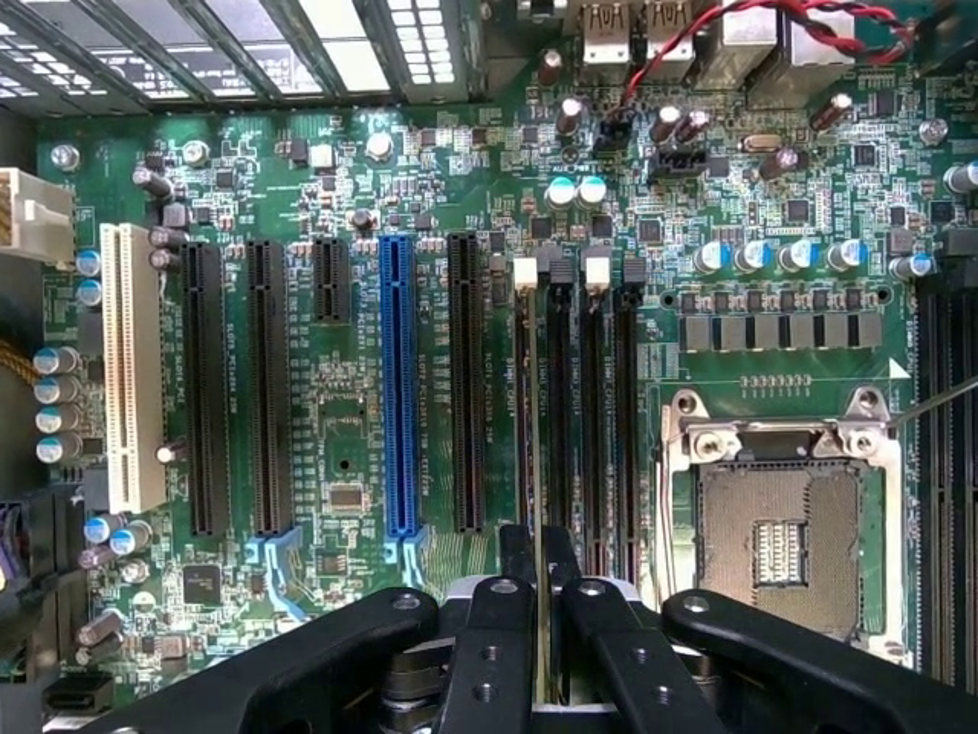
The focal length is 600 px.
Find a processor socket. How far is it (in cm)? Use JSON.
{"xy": [777, 537], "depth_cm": 18.6}
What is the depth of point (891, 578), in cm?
18.6
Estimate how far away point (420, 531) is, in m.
0.183
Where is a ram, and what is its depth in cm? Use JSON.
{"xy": [538, 554], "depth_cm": 14.2}
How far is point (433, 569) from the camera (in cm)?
19.0
